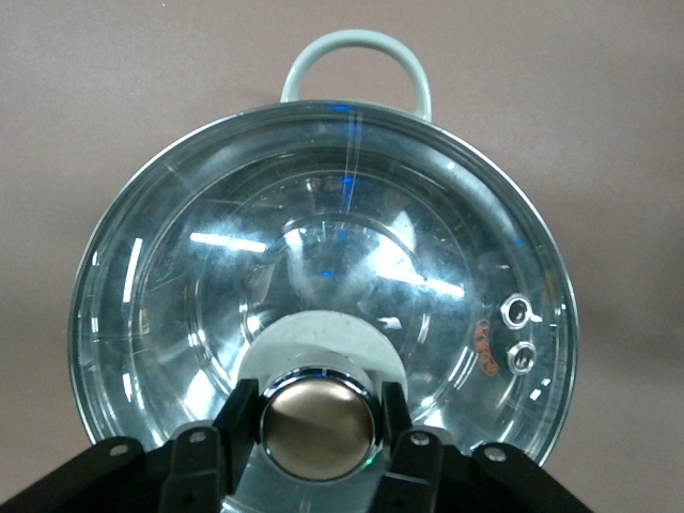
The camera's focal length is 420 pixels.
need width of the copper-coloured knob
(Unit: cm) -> 4 cm
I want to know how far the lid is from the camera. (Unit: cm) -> 21 cm
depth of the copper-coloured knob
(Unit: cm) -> 14 cm
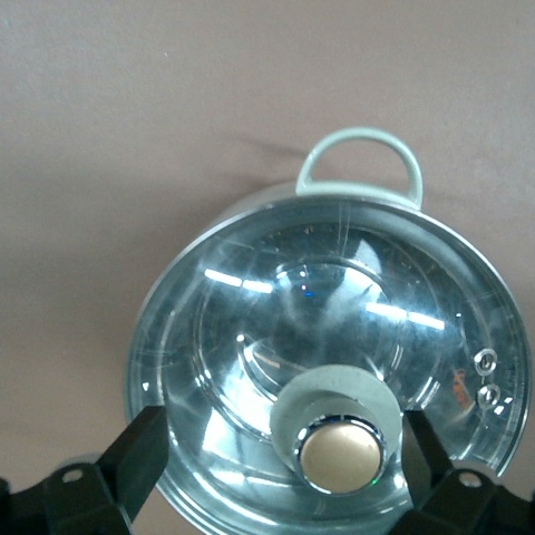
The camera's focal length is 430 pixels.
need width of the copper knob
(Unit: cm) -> 4 cm
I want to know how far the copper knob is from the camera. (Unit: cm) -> 20 cm
